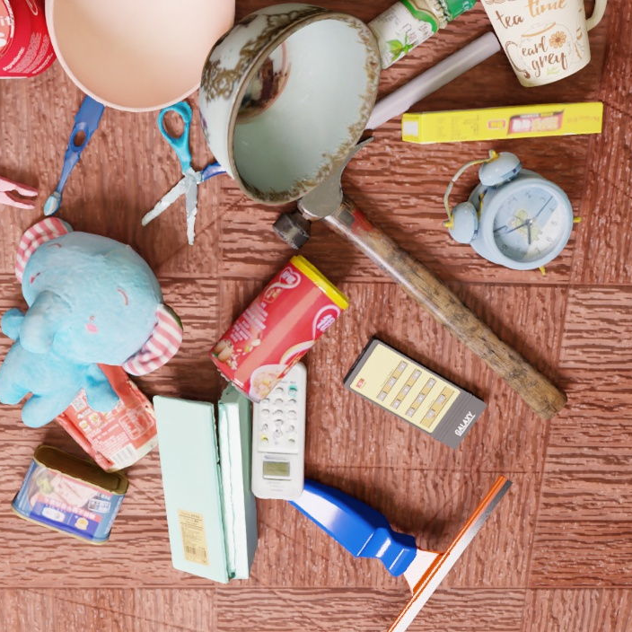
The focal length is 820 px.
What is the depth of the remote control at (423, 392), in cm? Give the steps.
Edges: (357, 360), (471, 427)
Real size across the line of sight ≈ 12.9 cm
Size in pixels = sqrt((471 - 357)^2 + (427 - 360)^2) = 132 px
Depth = focal length * real size / size in pixels = 820 * 12.9 / 132 = 80.1 cm
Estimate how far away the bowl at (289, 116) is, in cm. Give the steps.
Edges: (285, 3), (285, 204)
Real size across the line of sight ≈ 16.2 cm
Size in pixels = 204 - 3 = 201 px
Depth = focal length * real size / size in pixels = 820 * 16.2 / 201 = 66.1 cm
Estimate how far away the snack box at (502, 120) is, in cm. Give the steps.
Edges: (401, 129), (602, 116)
Real size across the line of sight ≈ 17.1 cm
Size in pixels = sqrt((602 - 401)^2 + (129 - 116)^2) = 201 px
Depth = focal length * real size / size in pixels = 820 * 17.1 / 201 = 69.8 cm
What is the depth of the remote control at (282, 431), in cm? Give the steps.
Edges: (296, 363), (294, 500)
Real size across the line of sight ≈ 13.1 cm
Size in pixels = sqrt((296 - 294)^2 + (500 - 363)^2) = 137 px
Depth = focal length * real size / size in pixels = 820 * 13.1 / 137 = 78.4 cm
